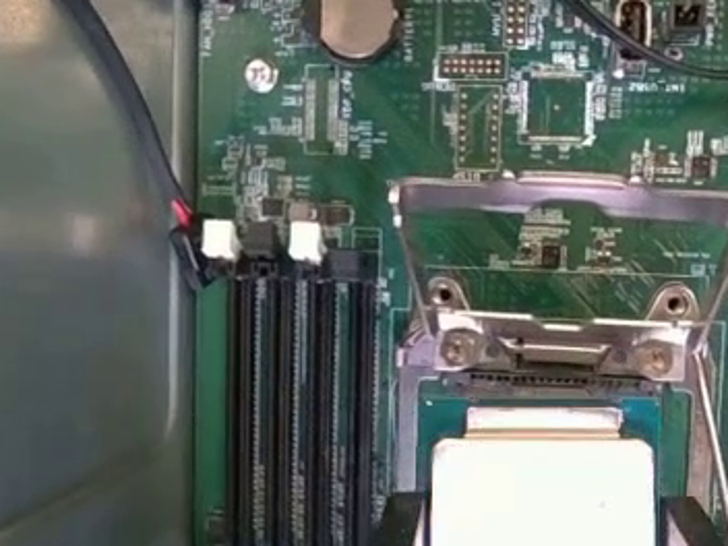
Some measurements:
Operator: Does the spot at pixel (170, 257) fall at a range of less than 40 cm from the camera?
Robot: Yes
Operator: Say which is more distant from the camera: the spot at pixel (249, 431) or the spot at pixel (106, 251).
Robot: The spot at pixel (249, 431) is the farther one.
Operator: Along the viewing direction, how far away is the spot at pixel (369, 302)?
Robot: Its depth is about 20.3 cm.
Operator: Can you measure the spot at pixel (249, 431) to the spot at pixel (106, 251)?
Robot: Approximately 5.8 cm.
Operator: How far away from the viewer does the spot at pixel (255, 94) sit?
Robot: I'd say 21.1 cm.
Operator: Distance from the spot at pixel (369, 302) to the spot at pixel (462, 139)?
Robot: Straight line: 4.6 cm.
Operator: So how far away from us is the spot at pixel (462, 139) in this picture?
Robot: 19.9 cm or so.
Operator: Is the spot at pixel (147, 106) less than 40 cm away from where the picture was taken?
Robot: Yes
